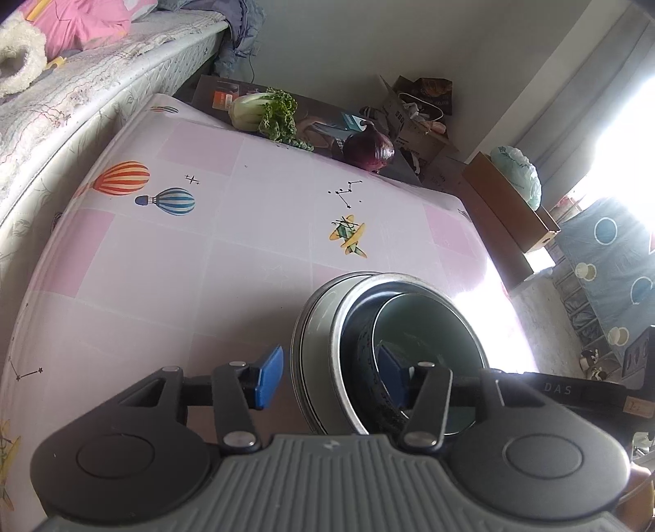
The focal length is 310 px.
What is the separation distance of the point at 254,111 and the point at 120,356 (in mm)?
440

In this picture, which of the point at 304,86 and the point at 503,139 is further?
the point at 304,86

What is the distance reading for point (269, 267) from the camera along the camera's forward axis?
28.2cm

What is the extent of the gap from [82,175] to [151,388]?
0.483 m

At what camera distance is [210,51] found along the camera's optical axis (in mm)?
991

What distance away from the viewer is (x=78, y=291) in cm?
18.0

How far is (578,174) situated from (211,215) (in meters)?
1.537

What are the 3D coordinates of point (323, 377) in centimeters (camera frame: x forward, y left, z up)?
(18.6, 0.4, -6.2)

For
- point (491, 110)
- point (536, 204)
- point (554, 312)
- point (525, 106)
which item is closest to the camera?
point (536, 204)

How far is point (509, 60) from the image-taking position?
1.059m

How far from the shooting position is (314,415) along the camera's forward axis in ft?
0.587

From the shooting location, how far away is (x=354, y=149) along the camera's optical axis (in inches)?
21.38

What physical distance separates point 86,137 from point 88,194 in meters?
0.203

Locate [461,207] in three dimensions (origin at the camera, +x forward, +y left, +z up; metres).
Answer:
(0.619, -0.293, 0.159)

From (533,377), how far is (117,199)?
0.392 metres

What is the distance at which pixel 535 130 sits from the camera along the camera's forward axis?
3.801ft

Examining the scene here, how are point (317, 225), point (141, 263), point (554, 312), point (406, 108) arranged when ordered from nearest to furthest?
1. point (141, 263)
2. point (317, 225)
3. point (406, 108)
4. point (554, 312)

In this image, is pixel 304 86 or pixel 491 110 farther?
pixel 304 86

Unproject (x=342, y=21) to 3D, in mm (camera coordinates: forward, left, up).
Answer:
(1204, -70, 1389)

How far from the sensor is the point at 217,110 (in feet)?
1.668

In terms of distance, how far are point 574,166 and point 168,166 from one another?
1.582 m

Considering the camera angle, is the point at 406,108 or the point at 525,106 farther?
the point at 406,108

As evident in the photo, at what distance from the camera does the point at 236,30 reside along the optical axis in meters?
0.934
